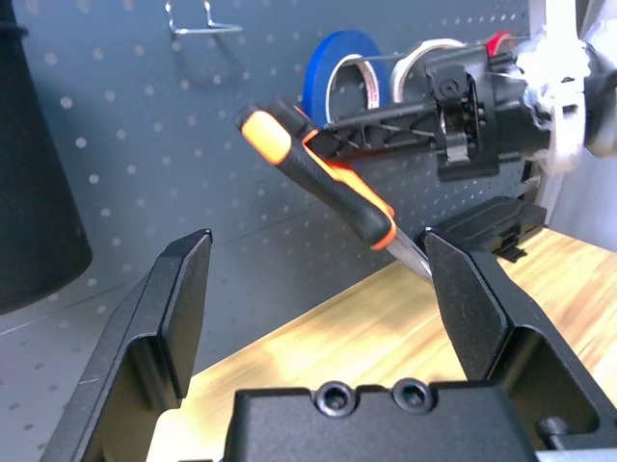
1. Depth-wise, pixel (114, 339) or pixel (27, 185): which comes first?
pixel (114, 339)
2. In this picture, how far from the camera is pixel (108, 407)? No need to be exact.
65 mm
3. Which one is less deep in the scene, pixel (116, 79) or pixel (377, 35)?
pixel (116, 79)
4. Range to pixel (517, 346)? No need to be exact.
83 mm
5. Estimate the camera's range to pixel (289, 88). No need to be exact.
303 mm
